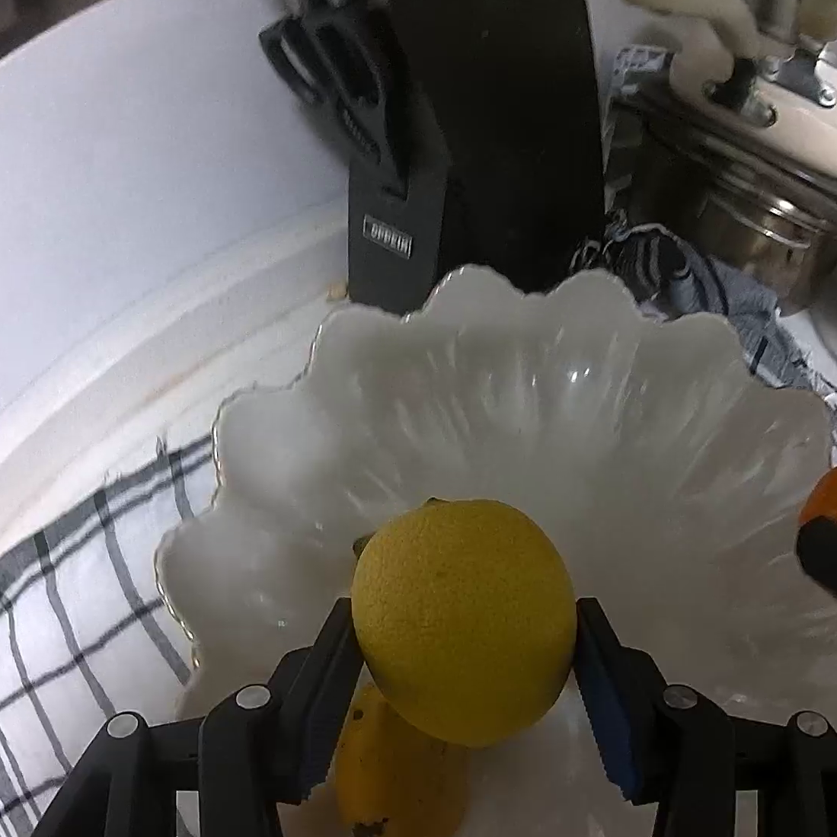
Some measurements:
**The white scalloped bowl @ x=668, y=474: which way does the large yellow citrus @ x=464, y=615 have to move to get there, right or left? Return JSON.**
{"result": "right"}

**Is the large yellow citrus @ x=464, y=615 too broad to fit between fingers with a 9cm opening? Return JSON.**
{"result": false}

**Look at the white scalloped bowl @ x=668, y=474. Is the large yellow citrus @ x=464, y=615 closer to the camera than that, or farther? Return JSON.**
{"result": "closer"}

**To put the large yellow citrus @ x=464, y=615 at the white scalloped bowl @ x=668, y=474, which way in the frame must it move? Answer with up or down. Return JSON.**
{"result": "up"}

